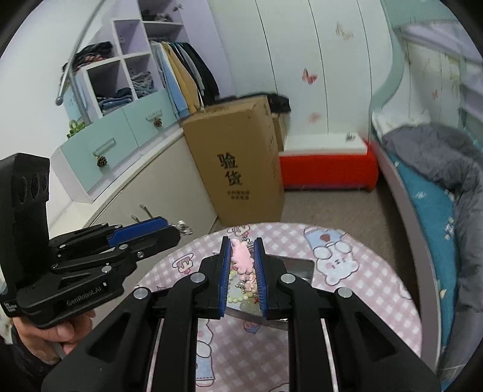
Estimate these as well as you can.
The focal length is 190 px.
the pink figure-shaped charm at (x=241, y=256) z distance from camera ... 0.12 m
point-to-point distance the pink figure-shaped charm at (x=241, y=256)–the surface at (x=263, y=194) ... 1.02 m
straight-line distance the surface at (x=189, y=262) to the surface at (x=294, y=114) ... 1.42 m
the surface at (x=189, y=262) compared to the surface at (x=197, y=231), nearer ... the surface at (x=189, y=262)
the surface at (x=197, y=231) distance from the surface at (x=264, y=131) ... 0.75 m
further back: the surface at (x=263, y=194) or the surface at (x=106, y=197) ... the surface at (x=263, y=194)
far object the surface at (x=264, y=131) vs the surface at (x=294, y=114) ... the surface at (x=294, y=114)
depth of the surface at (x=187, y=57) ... 1.01 m
